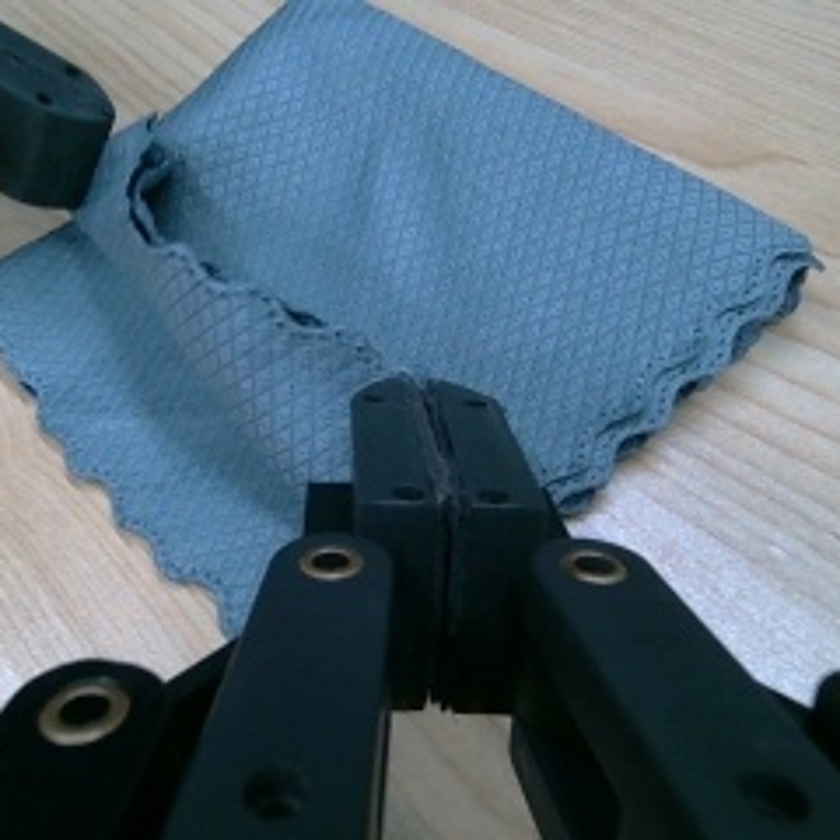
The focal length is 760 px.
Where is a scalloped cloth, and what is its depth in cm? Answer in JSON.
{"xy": [369, 218], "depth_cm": 14.5}
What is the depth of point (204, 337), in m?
0.117
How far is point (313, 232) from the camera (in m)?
0.146
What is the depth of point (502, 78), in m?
0.155
